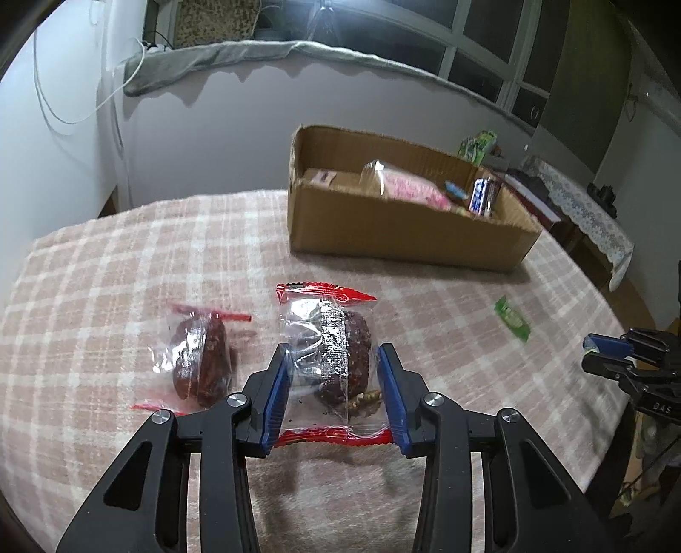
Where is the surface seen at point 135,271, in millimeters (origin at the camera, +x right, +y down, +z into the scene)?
(-163, -9, 168)

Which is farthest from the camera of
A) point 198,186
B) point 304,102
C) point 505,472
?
point 198,186

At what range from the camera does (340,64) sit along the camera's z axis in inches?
19.02

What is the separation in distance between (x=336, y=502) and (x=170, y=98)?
2.365 ft

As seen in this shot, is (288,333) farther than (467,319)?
No

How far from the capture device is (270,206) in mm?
253

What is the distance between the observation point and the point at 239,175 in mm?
629

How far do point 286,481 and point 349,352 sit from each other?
76 mm

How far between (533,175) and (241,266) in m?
1.379

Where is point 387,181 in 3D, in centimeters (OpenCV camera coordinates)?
(5.0, -9.9, 23.9)

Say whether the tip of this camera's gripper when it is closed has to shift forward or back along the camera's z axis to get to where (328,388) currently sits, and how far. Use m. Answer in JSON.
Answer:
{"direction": "back", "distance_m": 0.034}

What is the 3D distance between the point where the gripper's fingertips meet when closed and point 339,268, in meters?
0.091

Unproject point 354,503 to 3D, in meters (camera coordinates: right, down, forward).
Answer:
(0.010, 0.111, 0.097)

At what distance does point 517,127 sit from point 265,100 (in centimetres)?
102.0

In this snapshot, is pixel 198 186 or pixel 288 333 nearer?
pixel 288 333

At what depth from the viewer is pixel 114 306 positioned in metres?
0.143

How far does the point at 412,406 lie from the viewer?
0.249 feet

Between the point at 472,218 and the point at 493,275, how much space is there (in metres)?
0.095

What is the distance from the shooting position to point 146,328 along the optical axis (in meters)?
0.141

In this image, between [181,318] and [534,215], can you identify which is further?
[534,215]

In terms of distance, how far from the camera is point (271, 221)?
236 mm

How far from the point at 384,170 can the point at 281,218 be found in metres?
0.119

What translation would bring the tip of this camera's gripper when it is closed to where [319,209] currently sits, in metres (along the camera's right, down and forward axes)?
(-0.011, -0.086, 0.048)

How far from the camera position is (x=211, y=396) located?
111 millimetres

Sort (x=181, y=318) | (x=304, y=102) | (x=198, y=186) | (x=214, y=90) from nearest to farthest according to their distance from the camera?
(x=181, y=318)
(x=214, y=90)
(x=304, y=102)
(x=198, y=186)

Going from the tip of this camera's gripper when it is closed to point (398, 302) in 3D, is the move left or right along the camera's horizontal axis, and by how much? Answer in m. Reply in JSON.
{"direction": "right", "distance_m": 0.048}

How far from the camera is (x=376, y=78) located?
21.14 inches
